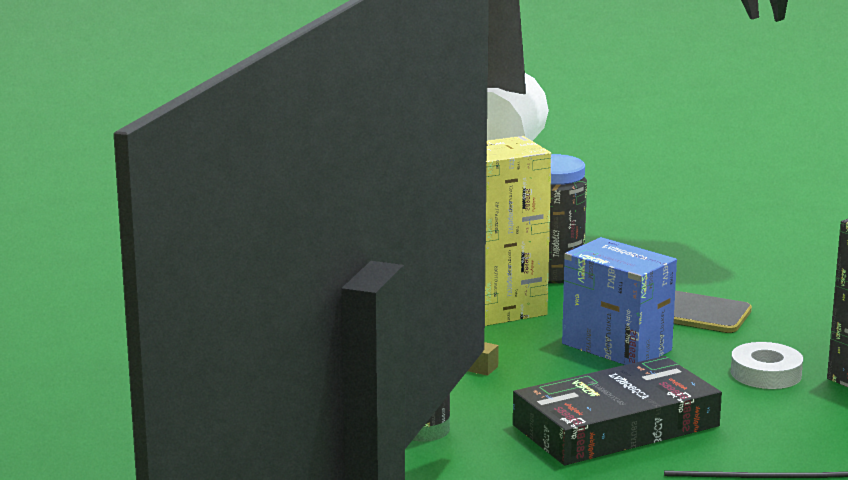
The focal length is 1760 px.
more remote of the spot at <249, 93> and the cube located at <486, 360> ... The cube located at <486, 360>
sensor-to-box located at <618, 301> distance ... 1.7 meters
the spot at <199, 268> z distance from camera ... 1.0 meters
the spot at <651, 366> distance to camera ... 1.7 meters
sensor-to-spot at <821, 175> distance ... 2.3 meters
the spot at <821, 175> to the spot at <694, 322> straight line ... 0.6 meters
